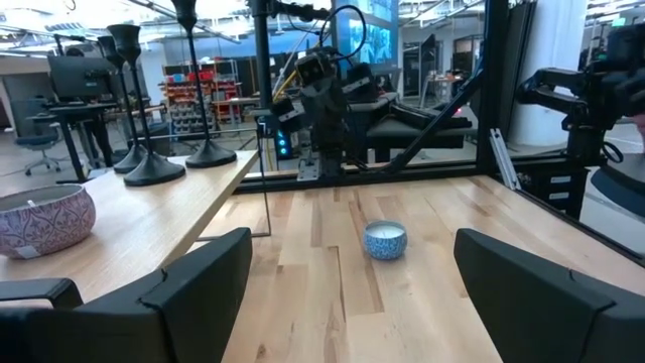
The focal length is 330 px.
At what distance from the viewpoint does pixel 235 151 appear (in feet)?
1.672

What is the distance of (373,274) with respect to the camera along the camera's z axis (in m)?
0.431

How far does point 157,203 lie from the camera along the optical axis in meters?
0.320

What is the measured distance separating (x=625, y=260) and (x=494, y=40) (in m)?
0.522

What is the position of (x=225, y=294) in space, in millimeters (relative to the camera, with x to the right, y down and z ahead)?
(-26, 29, 84)

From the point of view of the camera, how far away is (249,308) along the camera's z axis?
38.4 cm

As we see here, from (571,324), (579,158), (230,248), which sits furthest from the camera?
(579,158)

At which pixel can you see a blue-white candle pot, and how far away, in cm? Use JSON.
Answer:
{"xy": [385, 240], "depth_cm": 45.7}

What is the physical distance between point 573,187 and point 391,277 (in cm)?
73.7

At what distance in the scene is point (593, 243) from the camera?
46.2cm

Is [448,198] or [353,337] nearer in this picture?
[353,337]

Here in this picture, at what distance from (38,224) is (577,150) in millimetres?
1024

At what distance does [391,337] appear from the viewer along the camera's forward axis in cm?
33.1

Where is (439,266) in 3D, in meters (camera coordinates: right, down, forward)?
(0.155, 0.111, 0.438)

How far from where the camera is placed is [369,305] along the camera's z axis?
1.239ft

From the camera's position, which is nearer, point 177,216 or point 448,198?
point 177,216

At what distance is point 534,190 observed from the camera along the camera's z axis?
33.95 inches
